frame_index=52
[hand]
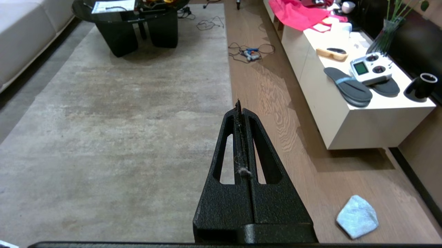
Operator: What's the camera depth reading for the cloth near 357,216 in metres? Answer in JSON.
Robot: {"result_m": 0.988}
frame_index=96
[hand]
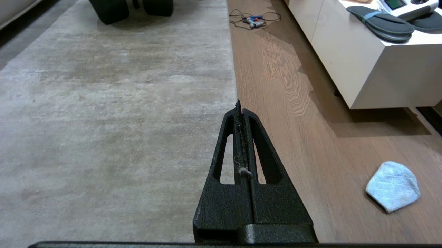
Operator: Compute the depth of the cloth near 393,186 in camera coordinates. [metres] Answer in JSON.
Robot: {"result_m": 0.778}
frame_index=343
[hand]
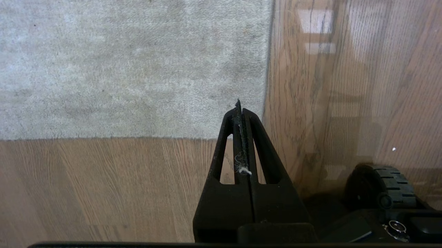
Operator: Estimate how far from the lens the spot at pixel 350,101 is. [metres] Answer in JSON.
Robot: {"result_m": 0.471}
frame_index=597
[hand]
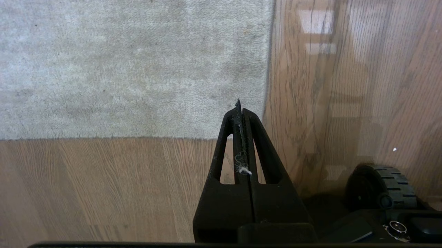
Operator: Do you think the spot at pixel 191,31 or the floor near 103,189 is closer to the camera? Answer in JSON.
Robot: {"result": "spot at pixel 191,31"}
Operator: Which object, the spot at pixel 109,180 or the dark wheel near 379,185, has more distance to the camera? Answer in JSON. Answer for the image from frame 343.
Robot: {"result": "spot at pixel 109,180"}
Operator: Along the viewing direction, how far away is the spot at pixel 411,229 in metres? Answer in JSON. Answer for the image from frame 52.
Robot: {"result_m": 0.983}
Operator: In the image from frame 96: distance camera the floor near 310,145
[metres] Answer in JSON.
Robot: {"result_m": 0.957}
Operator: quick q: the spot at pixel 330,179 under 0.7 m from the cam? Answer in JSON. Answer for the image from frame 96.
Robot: {"result": false}
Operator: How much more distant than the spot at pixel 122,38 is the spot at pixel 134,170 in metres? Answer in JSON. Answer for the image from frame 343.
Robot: {"result_m": 0.137}
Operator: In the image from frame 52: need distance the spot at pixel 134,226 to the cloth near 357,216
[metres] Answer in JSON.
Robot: {"result_m": 1.006}
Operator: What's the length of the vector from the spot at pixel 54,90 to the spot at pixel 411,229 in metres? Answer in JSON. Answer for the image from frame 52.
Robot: {"result_m": 2.307}
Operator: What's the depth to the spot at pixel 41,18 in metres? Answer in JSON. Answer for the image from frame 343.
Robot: {"result_m": 0.410}
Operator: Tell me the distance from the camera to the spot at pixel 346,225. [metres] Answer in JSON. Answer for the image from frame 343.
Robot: {"result_m": 0.360}
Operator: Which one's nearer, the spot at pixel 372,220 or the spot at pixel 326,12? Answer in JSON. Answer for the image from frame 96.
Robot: {"result": "spot at pixel 372,220"}
